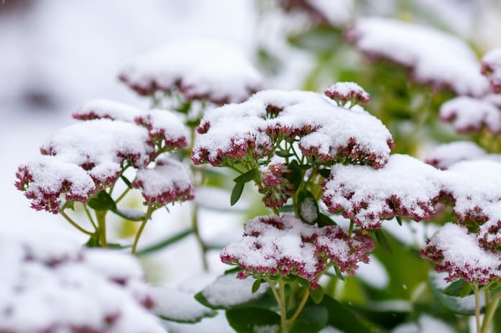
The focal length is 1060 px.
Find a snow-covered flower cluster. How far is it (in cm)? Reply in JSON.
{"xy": [109, 157], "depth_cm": 53.2}
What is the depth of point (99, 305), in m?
0.43
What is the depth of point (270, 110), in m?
0.54
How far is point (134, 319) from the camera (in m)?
0.43
